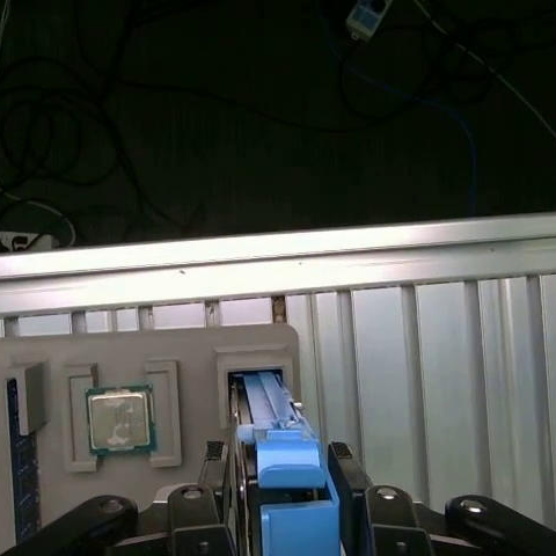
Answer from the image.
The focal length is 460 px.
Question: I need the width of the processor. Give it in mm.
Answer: 35 mm.

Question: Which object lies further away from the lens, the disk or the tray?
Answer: The tray.

